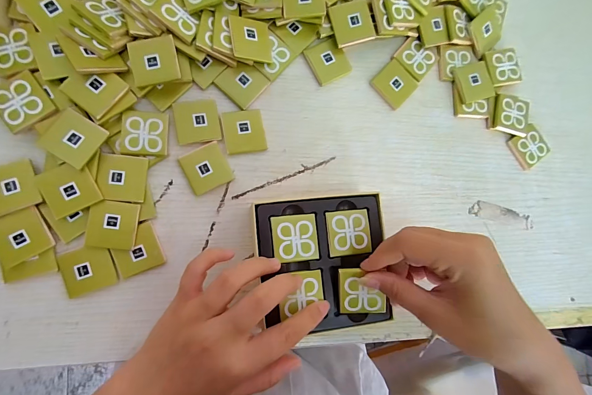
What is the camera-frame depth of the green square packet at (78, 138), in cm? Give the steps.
Edge pixels: (49, 125), (95, 152)
Real span parallel to the image plane ≈ 4.0 cm
Span in pixels = sqrt((95 - 49)^2 + (152 - 125)^2) = 53 px
Focal length ≈ 290 px
Distance from the camera = focal length * real span / span in pixels = 290 * 4.0 / 53 = 21.9 cm
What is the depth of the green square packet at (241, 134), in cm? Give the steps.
Edge pixels: (241, 110), (247, 153)
Real span parallel to the image plane ≈ 3.8 cm
Span in pixels = sqrt((247 - 241)^2 + (153 - 110)^2) = 43 px
Distance from the camera = focal length * real span / span in pixels = 290 * 3.8 / 43 = 25.6 cm
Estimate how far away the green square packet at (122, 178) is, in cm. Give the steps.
Edge pixels: (95, 180), (147, 180)
Real span parallel to the image plane ≈ 4.0 cm
Span in pixels = 147 - 95 = 52 px
Distance from the camera = focal length * real span / span in pixels = 290 * 4.0 / 52 = 22.3 cm
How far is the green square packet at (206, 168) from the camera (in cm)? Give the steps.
Edge pixels: (186, 178), (226, 158)
Real span parallel to the image plane ≈ 3.8 cm
Span in pixels = sqrt((226 - 186)^2 + (178 - 158)^2) = 45 px
Distance from the camera = focal length * real span / span in pixels = 290 * 3.8 / 45 = 24.5 cm
